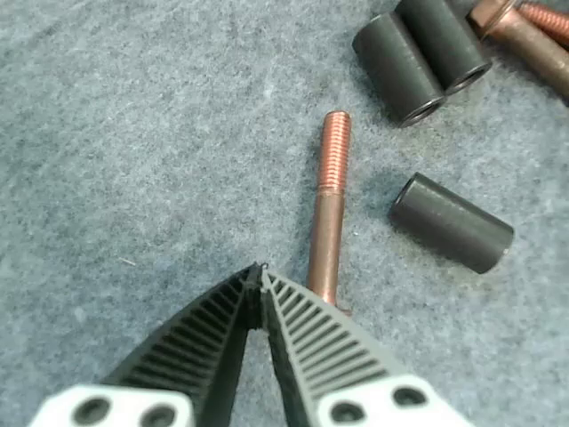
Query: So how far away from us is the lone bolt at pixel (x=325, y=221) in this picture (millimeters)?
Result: 130
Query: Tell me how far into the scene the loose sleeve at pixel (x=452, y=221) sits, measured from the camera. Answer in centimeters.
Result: 12.1
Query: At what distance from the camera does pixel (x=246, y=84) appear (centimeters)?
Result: 14.8
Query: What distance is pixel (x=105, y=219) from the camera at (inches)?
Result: 5.8
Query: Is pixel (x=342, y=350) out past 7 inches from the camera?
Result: No
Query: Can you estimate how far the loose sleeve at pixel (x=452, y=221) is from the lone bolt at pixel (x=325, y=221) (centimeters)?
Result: 3.8
